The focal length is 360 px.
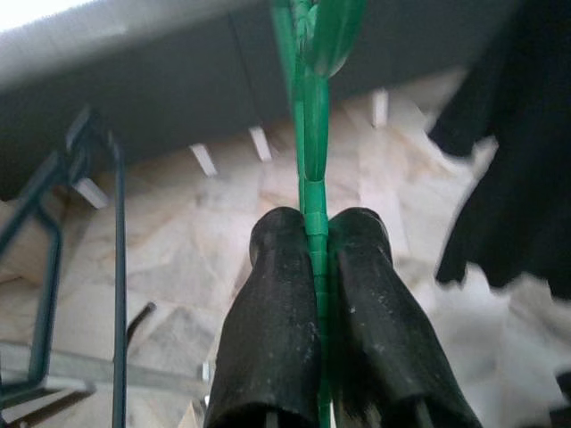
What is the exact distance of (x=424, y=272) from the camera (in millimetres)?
864

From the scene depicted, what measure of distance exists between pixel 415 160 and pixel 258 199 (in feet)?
1.625

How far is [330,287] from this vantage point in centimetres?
7.6

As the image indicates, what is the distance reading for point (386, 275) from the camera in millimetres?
68

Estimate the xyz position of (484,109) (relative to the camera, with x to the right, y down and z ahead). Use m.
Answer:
(0.207, -0.113, 0.364)

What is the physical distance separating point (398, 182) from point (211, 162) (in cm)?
58.1

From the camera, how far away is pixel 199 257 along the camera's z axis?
100.8 centimetres

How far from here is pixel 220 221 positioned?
107.1 cm

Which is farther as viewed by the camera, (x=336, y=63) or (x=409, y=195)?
(x=409, y=195)

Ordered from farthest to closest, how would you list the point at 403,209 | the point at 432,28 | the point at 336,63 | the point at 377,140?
the point at 377,140, the point at 403,209, the point at 432,28, the point at 336,63

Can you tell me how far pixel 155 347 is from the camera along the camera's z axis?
0.869 m

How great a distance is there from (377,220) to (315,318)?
0.146 feet

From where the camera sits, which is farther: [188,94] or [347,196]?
[347,196]

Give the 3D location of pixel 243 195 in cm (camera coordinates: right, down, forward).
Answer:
(-13.1, -7.0, 111.8)

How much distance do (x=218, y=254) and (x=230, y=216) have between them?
13.3 centimetres

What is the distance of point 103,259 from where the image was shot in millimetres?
1045

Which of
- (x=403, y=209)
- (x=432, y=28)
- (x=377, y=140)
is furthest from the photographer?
(x=377, y=140)

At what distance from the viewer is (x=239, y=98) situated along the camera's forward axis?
88.1 centimetres

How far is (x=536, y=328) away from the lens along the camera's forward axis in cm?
76.4

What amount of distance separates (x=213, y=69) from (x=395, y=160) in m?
0.605

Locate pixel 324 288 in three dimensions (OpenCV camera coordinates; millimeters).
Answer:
(9, 15, 77)

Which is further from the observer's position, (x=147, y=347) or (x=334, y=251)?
(x=147, y=347)

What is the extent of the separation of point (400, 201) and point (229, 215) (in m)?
0.501
